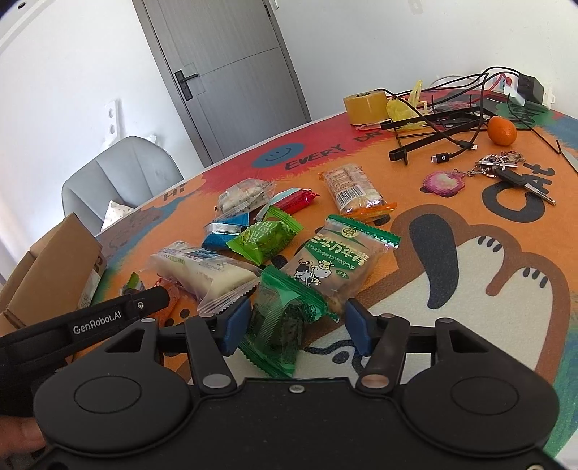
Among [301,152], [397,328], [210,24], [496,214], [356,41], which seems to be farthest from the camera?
[210,24]

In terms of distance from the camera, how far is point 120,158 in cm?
81.8

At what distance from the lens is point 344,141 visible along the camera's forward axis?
0.399 metres

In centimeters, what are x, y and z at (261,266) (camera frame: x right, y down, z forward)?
(-3.0, 2.3, 22.1)

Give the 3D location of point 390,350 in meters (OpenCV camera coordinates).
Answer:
(0.027, 0.033, 0.071)

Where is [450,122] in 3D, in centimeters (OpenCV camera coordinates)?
(24.1, -18.2, 34.5)

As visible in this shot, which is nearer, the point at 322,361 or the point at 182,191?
the point at 322,361

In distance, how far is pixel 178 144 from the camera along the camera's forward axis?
1684mm

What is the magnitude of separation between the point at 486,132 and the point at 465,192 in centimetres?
18.0

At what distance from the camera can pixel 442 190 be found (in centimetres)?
22.7

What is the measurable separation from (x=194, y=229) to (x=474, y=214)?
31.4 cm

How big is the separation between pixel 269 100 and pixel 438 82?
1401 millimetres

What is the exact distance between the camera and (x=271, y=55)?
1.570 m

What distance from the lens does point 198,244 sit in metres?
0.295

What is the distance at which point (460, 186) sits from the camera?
0.223m

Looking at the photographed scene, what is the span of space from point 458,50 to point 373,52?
1.401 ft

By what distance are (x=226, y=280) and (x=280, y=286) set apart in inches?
2.49

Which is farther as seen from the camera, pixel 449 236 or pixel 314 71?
pixel 314 71

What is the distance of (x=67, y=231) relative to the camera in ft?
0.852

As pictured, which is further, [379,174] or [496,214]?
[379,174]

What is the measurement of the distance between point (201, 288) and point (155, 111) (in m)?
1.826

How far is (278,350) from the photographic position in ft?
0.405

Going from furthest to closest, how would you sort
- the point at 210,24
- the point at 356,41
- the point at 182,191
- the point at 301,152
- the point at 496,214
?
the point at 210,24, the point at 356,41, the point at 182,191, the point at 301,152, the point at 496,214
